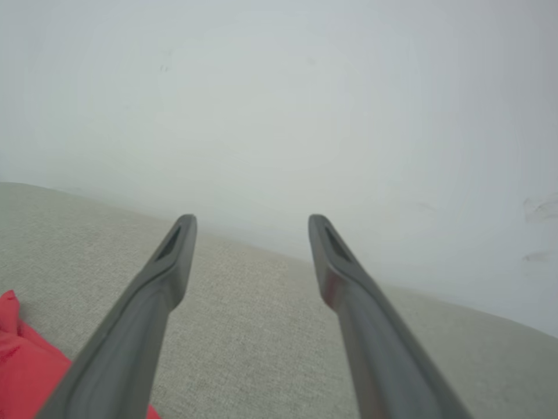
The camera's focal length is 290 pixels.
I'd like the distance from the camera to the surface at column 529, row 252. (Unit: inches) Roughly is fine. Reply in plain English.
From the lens, the surface at column 529, row 252 is about 21 inches away.
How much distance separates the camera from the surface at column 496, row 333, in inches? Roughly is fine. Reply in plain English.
In camera coordinates, the surface at column 496, row 333 has a depth of 15 inches.
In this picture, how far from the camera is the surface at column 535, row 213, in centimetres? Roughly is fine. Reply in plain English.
The surface at column 535, row 213 sits 50 centimetres from the camera.
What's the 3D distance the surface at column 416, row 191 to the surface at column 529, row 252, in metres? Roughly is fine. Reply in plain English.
The distance from the surface at column 416, row 191 to the surface at column 529, row 252 is 0.22 metres.
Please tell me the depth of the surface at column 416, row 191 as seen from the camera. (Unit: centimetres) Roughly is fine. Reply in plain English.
From where the picture was taken, the surface at column 416, row 191 is about 54 centimetres away.
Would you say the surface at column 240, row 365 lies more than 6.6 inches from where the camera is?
yes
